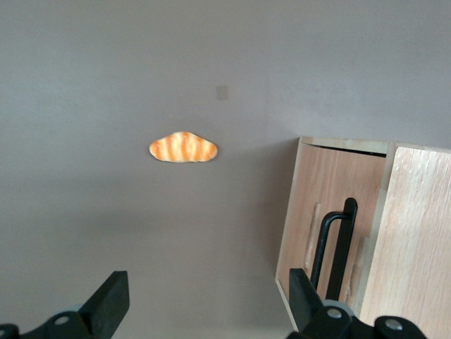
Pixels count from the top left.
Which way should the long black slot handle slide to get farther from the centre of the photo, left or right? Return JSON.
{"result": "right"}
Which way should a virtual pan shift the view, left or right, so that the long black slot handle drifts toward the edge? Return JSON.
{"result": "left"}
